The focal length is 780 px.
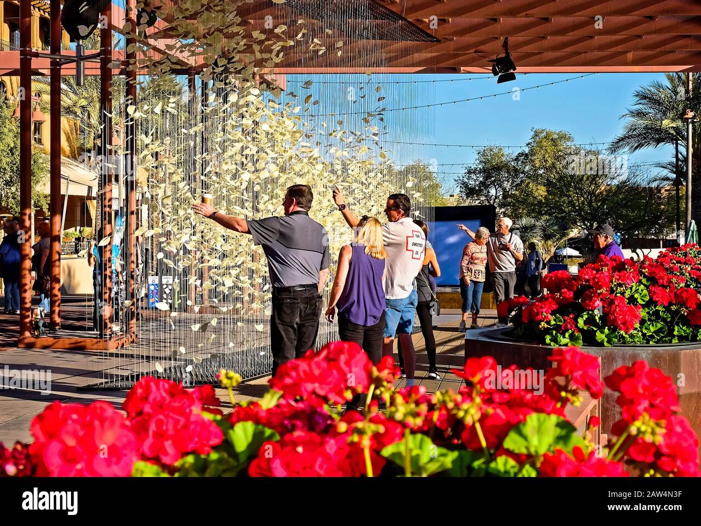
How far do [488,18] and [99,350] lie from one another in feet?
21.3

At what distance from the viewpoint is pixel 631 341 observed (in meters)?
4.49

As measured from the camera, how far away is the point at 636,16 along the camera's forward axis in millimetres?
9978

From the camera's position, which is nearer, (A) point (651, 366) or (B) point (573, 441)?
(B) point (573, 441)

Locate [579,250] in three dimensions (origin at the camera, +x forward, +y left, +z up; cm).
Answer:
(3461, -1019, 55)

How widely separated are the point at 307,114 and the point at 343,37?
1.20 metres

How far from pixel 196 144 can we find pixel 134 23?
3.38 ft

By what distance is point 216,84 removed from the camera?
20.3 feet

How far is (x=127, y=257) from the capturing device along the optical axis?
6.59 metres

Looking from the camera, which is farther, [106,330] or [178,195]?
[106,330]

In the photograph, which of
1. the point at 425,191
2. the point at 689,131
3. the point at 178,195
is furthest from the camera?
the point at 689,131

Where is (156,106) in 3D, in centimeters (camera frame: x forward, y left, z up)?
(582, 145, 117)

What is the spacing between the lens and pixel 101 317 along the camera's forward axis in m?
9.32

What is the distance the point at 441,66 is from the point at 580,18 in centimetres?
329

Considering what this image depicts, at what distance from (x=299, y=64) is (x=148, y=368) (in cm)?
318

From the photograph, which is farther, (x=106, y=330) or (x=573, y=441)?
(x=106, y=330)

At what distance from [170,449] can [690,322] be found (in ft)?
13.5

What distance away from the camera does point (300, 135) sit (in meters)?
6.97

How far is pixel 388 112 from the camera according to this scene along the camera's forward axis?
8.66 metres

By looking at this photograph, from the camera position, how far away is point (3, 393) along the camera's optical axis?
249 inches

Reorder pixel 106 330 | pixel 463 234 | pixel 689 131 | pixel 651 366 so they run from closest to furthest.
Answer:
pixel 651 366 → pixel 106 330 → pixel 463 234 → pixel 689 131

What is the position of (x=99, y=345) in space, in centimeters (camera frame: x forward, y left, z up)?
(904, 292, -96)

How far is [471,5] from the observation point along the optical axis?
9.42m
